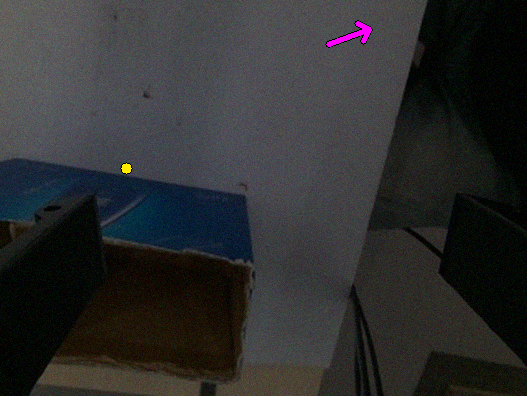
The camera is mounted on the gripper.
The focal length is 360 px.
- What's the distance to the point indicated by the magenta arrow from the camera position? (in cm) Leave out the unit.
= 36
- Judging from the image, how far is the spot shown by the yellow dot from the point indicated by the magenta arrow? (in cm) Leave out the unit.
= 28
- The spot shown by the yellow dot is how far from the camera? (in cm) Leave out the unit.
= 36
